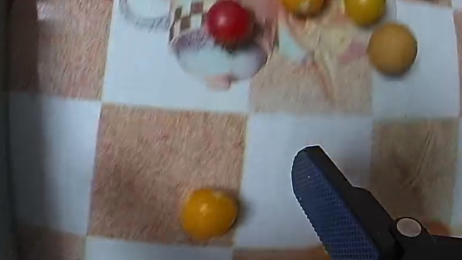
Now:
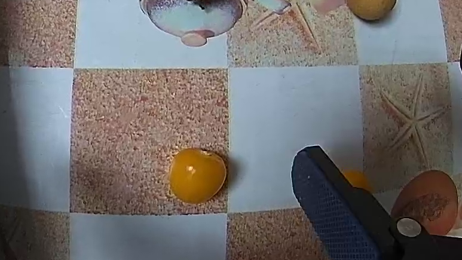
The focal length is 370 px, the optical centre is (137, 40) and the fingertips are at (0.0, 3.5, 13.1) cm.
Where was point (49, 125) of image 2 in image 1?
[74, 154]
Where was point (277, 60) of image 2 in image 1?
[294, 109]
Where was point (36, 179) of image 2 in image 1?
[56, 202]
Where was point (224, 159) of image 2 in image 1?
[236, 200]
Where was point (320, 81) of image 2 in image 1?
[334, 131]
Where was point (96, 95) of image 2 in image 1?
[121, 129]
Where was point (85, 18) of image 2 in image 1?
[115, 53]
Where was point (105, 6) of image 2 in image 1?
[135, 43]
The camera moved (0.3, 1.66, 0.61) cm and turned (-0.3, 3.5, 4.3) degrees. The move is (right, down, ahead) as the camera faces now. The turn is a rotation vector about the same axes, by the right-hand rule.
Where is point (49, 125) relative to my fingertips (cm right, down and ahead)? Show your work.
Match in image 1: (74, 154)
Lens distortion: too large to triangulate
Depth by eye ≈ 15.0 cm
Right of the camera ≈ -3.7 cm
Down from the camera ≈ 3.6 cm
From the fingertips = (right, down, depth) − fingertips = (-3.7, 3.6, 15.0) − (0.0, 3.5, 13.1) = (-3.7, 0.1, 1.9) cm
Between the fingers? no
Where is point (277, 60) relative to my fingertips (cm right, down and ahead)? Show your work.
Match in image 1: (294, 109)
Lens distortion: too large to triangulate
Depth by eye ≈ 15.3 cm
Right of the camera ≈ 6.1 cm
Down from the camera ≈ 0.9 cm
From the fingertips = (right, down, depth) − fingertips = (6.1, 0.9, 15.3) − (0.0, 3.5, 13.1) = (6.1, -2.6, 2.2) cm
Between the fingers? no
